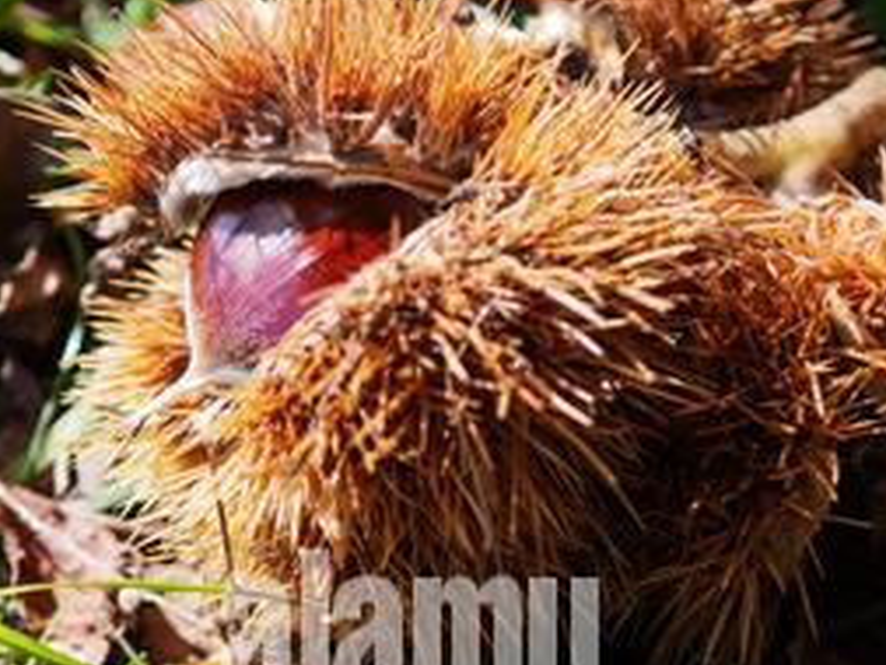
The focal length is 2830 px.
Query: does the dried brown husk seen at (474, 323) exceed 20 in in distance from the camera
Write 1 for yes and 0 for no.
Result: 0
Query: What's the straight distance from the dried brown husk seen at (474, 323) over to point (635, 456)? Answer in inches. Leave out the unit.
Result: 1.2
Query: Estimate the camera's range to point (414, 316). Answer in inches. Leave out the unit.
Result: 11.1
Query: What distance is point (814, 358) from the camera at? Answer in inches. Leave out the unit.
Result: 11.7
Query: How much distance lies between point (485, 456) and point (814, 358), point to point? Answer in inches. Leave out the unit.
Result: 1.5
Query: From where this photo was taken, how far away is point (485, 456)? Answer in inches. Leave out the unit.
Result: 11.2
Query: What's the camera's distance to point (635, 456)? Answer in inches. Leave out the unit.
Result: 11.8
